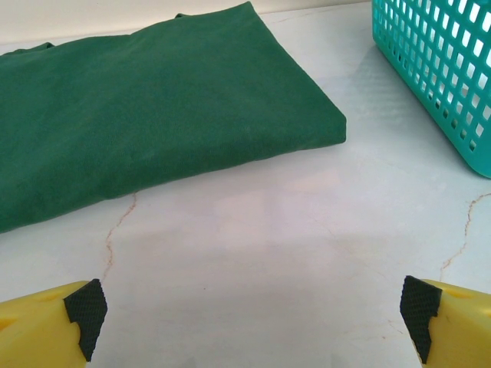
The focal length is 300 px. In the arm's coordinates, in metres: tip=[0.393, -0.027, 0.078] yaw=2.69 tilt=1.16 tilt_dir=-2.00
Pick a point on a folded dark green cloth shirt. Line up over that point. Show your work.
Folded dark green cloth shirt: pixel (154, 115)
Where the gripper would land: (257, 343)
Gap right in the image ≈ -0.068 m
Gap up in the image ≈ 0.137 m
Image right, in the arm's axes = (cos(yaw), sin(yaw)) = (cos(2.69), sin(2.69)) = (-0.900, 0.436)
Image up, in the arm's axes = (-sin(yaw), cos(yaw)) = (-0.436, -0.900)
Move = gap right * image right + gap up * image up = -0.068 * (-0.900, 0.436) + 0.137 * (-0.436, -0.900) = (0.001, -0.153) m
New position = tip + move = (0.393, -0.027) + (0.001, -0.153) = (0.394, -0.180) m
Length of the move = sqrt(0.001^2 + (-0.153)^2) = 0.153 m
Already lined up (within 0.02 m)? 0.153 >= 0.02, so no
